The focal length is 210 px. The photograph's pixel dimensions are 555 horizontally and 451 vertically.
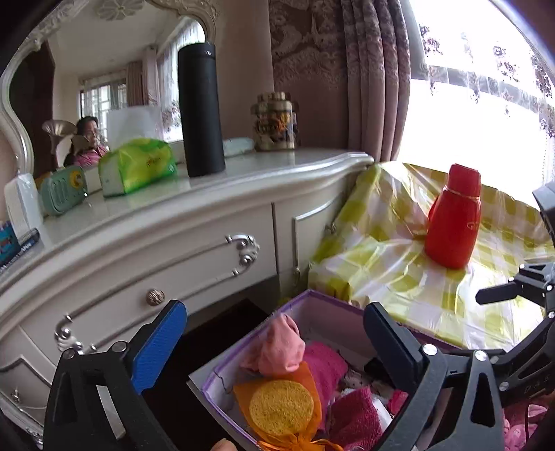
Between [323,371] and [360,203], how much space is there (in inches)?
14.03

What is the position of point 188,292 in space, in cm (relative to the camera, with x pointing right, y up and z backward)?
(-13.2, -8.5, -30.8)

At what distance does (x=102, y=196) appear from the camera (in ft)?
1.057

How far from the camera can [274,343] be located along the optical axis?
0.238 m

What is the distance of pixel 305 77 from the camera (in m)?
0.613

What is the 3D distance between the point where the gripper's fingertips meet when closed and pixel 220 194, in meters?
0.168

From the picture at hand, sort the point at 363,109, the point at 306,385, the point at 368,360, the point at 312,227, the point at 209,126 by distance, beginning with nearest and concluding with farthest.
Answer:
the point at 306,385, the point at 209,126, the point at 368,360, the point at 312,227, the point at 363,109

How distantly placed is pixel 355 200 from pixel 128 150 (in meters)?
0.475

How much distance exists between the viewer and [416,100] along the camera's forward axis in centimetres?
54.0

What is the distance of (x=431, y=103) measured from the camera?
19.64 inches

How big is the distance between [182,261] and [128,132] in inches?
10.29

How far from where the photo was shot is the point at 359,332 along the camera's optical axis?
1.040 feet

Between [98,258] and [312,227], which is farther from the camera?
[312,227]

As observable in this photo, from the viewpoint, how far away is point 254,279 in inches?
15.27

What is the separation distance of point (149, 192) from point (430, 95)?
0.910 m

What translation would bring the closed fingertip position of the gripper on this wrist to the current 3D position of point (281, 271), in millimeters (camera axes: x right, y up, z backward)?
(15, -29, -284)

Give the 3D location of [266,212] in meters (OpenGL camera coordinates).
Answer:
(-0.011, 0.043, -0.345)

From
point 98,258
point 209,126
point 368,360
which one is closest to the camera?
point 98,258

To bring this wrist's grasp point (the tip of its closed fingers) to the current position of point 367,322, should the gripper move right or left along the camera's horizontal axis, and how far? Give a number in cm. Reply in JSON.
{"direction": "right", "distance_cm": 5.1}

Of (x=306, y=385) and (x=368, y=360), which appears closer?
(x=306, y=385)

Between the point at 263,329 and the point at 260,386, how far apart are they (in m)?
0.088

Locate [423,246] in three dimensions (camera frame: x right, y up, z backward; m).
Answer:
(0.379, -0.021, -0.445)

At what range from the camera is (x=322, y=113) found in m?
0.627

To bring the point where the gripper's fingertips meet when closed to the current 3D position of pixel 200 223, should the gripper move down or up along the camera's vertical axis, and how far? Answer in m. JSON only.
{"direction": "up", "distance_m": 0.054}

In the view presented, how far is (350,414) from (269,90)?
99.8 centimetres

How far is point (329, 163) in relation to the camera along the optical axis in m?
0.363

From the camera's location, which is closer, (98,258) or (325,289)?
(98,258)
